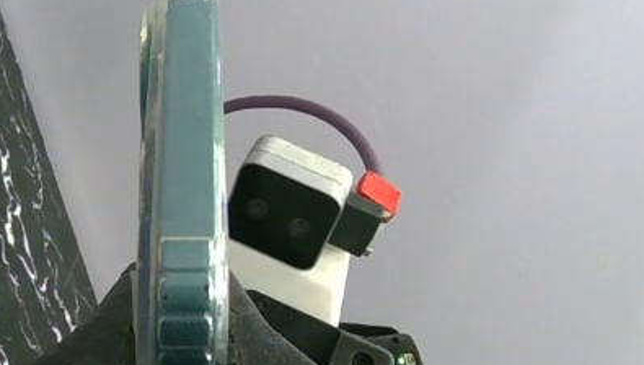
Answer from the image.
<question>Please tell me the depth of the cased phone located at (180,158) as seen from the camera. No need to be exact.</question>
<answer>It's about 0.10 metres away.</answer>
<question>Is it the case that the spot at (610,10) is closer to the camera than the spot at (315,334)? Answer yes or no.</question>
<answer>No.</answer>
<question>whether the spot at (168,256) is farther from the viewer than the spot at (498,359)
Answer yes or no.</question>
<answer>No.</answer>
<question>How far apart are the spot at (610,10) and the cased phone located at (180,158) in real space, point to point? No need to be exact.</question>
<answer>Roughly 0.73 metres.</answer>
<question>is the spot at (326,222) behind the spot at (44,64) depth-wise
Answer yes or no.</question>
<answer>No.</answer>
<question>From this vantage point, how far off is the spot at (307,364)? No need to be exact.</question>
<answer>Roughly 0.09 metres.</answer>
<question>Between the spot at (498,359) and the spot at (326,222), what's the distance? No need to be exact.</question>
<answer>I get 0.56 metres.</answer>
